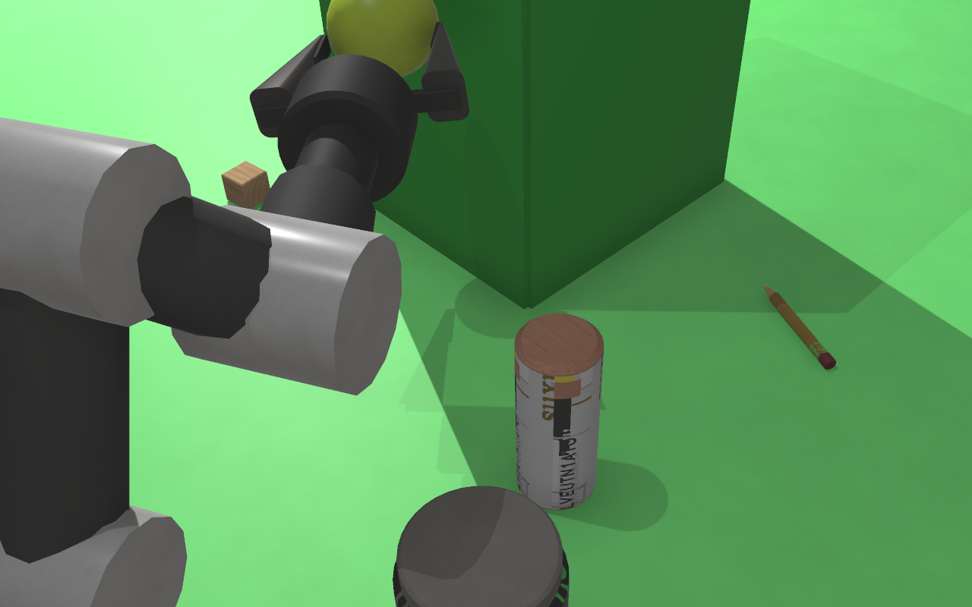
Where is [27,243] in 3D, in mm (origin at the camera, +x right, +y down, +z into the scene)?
(-165, -21, 367)

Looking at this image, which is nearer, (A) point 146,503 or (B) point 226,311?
(B) point 226,311

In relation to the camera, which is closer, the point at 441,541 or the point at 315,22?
the point at 441,541

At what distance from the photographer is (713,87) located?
2.808 feet

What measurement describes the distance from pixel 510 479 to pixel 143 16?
2.778 feet

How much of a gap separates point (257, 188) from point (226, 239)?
21.06 inches

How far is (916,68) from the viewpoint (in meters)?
1.094

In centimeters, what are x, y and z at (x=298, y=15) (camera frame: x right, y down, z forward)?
(-22.6, -34.9, 123.6)

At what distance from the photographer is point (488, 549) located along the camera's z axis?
0.493m

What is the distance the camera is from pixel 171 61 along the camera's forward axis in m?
1.159

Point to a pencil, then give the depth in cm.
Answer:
(800, 329), 78.4 cm

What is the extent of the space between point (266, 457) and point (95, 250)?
370 mm

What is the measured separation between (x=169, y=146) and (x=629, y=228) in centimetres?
47.5

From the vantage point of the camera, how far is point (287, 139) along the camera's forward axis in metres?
0.550

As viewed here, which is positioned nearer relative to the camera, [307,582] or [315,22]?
[307,582]

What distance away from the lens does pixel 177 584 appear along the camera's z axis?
473mm

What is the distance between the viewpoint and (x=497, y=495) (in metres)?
0.517

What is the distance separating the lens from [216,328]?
0.423 meters
